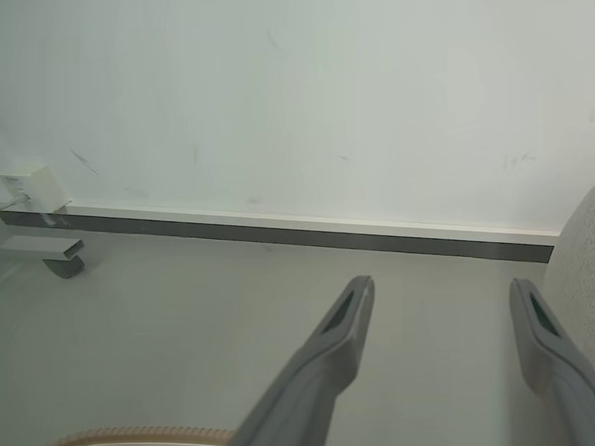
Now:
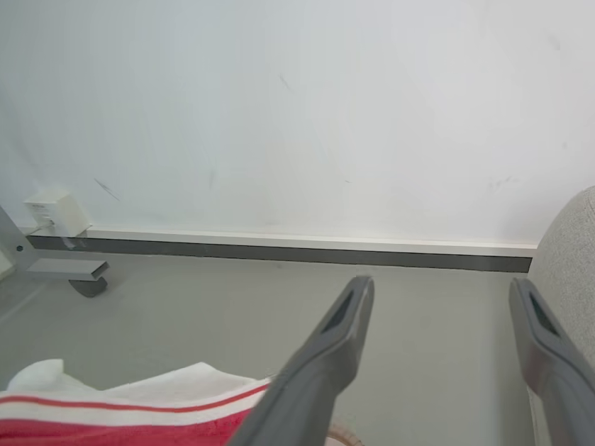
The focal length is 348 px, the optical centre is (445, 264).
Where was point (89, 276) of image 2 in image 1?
[62, 255]
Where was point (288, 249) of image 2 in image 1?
[278, 231]
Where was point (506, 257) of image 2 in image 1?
[521, 245]
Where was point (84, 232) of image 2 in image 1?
[62, 208]
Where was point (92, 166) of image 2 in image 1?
[67, 136]
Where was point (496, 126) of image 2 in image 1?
[514, 91]
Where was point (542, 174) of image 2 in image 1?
[565, 150]
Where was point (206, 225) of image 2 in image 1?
[190, 202]
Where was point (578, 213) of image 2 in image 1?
out of view
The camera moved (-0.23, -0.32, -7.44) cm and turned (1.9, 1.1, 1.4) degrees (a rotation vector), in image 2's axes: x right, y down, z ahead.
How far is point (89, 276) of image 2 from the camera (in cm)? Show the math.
Same point in image 1: (62, 255)
Lens distortion: too large to triangulate
Depth by eye ~ 65.2 cm
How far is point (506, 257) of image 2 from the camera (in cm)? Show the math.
Same point in image 1: (521, 245)
Lens distortion: small
With the camera's turn undone = (521, 245) rotated by (-1.9, -1.1, -1.4) degrees = (514, 255)
Shift in x = 514 - 506 = 8 px, too small to triangulate
Depth by eye ~ 73.8 cm
